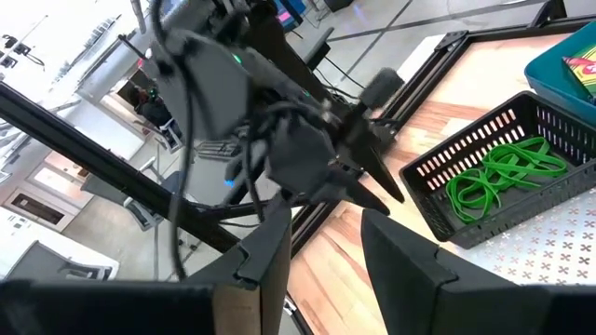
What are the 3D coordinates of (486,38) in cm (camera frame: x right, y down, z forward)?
(44.0, -30.4, 70.2)

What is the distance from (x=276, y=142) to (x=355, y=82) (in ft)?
9.603

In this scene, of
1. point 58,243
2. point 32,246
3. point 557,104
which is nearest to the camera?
point 557,104

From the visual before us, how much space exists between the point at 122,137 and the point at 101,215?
57.66 inches

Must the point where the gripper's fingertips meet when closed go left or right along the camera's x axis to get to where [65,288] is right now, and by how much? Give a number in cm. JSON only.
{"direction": "left", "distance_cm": 3.8}

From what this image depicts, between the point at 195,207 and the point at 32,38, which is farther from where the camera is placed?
the point at 32,38

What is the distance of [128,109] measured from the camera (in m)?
4.340

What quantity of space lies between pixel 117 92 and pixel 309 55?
413.5 cm

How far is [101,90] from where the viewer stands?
4.323 metres

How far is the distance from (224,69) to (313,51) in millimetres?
986

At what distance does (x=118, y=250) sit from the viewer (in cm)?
423.9

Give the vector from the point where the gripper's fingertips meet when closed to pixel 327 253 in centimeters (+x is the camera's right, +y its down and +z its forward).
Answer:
(5.0, 15.7, 51.8)

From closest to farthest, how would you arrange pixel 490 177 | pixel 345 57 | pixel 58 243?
pixel 490 177
pixel 58 243
pixel 345 57

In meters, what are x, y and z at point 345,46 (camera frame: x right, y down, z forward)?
(0.591, -1.530, 3.805)

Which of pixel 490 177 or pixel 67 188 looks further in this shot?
pixel 67 188

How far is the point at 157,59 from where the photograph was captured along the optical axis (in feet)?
0.674

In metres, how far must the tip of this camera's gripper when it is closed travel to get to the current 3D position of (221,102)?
0.132

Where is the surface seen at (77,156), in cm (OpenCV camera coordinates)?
(-33.9, -1.8, 46.4)

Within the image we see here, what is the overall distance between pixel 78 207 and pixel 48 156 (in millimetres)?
835

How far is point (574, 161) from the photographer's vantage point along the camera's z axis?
0.320m

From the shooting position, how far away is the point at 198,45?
0.198 m

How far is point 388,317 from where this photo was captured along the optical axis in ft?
0.271

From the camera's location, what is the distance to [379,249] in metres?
0.087

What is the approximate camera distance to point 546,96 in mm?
311

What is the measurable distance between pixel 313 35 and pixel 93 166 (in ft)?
3.178

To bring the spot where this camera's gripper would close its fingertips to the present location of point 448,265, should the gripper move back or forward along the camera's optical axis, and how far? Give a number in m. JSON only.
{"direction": "back", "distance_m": 0.044}

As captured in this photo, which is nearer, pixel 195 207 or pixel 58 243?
pixel 195 207
